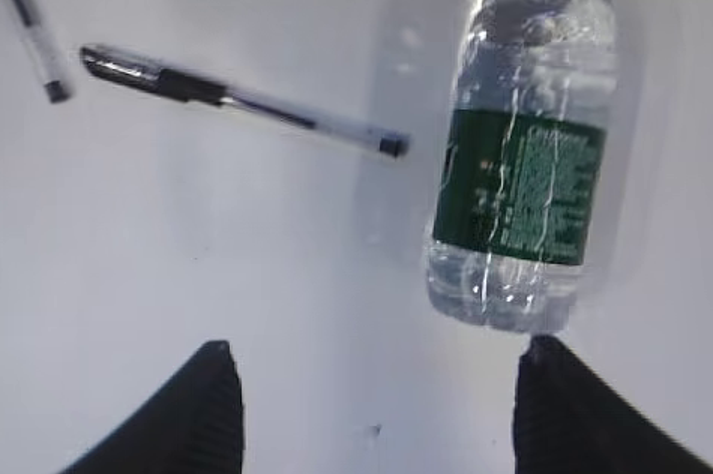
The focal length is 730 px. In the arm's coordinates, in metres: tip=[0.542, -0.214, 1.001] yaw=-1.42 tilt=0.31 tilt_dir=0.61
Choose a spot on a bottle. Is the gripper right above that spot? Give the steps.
Bottle: pixel (538, 68)
Where the gripper would land: (430, 192)
Offset right in the picture ≈ 0.040 m
Offset up in the picture ≈ 0.053 m
Picture right, in the arm's axes = (cos(yaw), sin(yaw)) = (cos(-1.42), sin(-1.42)) = (0.150, -0.989)
Picture up, in the arm's axes = (-sin(yaw), cos(yaw)) = (0.989, 0.150)
Move = offset right · picture right + offset up · picture up = 0.040 · (0.150, -0.989) + 0.053 · (0.989, 0.150) = (0.058, -0.032) m
Goal = tip + move = (0.542, -0.214) + (0.058, -0.032) = (0.600, -0.246) m
Distance to move = √(0.058² + (-0.032)²) = 0.066 m
Lined up (within 0.02 m)? 0.066 ≥ 0.02, so no
